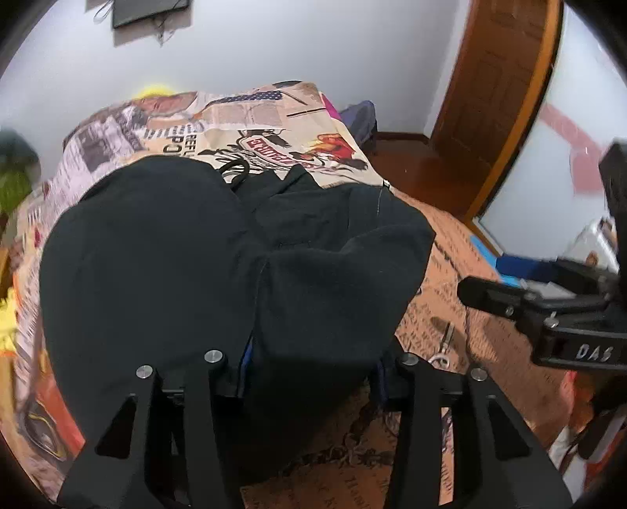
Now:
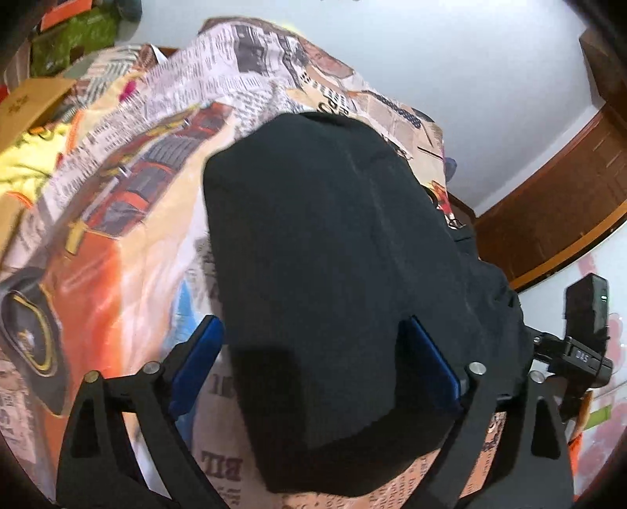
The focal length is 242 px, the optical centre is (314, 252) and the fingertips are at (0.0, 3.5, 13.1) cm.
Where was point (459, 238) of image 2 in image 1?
[279, 191]
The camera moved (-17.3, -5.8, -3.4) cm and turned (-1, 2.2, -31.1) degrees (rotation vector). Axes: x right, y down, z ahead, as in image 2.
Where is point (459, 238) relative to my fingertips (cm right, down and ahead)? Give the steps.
Same point in image 1: (279, 191)
Lens distortion: too large to triangulate
Depth by eye ≈ 26.9 cm
Right of the camera ≈ 18.7 cm
Down from the camera ≈ -1.8 cm
Offset = (right, down, depth) − fingertips = (18.7, -1.8, 26.9) − (0.0, 3.5, 13.1) = (18.7, -5.3, 13.8) cm
Between the fingers? no
